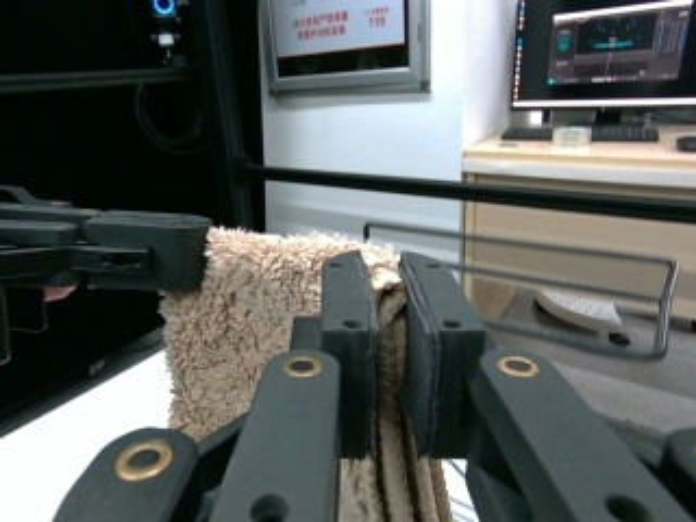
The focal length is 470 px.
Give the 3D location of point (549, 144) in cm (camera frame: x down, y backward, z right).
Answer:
(-35.1, -143.1, 60.6)

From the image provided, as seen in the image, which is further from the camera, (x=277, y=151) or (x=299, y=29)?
(x=277, y=151)

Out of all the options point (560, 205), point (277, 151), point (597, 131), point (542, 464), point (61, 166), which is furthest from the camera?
point (277, 151)

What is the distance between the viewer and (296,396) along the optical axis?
6.1 cm

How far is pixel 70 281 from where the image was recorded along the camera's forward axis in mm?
158

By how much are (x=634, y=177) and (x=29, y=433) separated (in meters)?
1.32

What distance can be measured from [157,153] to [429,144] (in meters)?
0.87

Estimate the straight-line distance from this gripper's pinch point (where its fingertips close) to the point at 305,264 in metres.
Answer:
0.04

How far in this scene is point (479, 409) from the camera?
72mm

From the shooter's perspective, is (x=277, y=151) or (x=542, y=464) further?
(x=277, y=151)

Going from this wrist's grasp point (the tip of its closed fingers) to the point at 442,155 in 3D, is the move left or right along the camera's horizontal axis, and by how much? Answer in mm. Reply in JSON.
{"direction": "right", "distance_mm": 283}

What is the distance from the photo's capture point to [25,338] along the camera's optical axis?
146.2 cm

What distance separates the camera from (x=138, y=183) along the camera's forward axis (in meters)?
1.49

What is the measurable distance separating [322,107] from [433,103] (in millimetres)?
418

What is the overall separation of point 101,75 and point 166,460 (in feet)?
4.79

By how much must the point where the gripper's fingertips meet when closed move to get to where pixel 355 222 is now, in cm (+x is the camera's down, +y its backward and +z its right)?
(-14.7, -163.1, 2.1)

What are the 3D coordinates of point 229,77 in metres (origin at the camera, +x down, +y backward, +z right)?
(-0.583, -1.486, -0.376)

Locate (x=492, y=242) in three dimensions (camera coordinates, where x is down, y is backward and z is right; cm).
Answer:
(-5.7, -145.7, 44.3)

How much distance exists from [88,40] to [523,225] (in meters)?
1.36

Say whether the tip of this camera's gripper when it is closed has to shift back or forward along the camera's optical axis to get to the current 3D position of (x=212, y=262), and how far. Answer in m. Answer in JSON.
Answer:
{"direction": "forward", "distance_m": 0.058}

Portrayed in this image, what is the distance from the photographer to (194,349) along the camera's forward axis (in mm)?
177

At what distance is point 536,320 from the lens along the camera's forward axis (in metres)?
1.90

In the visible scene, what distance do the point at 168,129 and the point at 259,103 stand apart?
0.32m

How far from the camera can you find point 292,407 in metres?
0.06

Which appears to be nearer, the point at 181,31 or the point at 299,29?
the point at 181,31

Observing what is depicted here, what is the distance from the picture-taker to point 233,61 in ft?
4.90

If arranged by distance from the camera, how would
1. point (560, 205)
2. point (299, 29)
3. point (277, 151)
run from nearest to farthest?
point (560, 205)
point (299, 29)
point (277, 151)
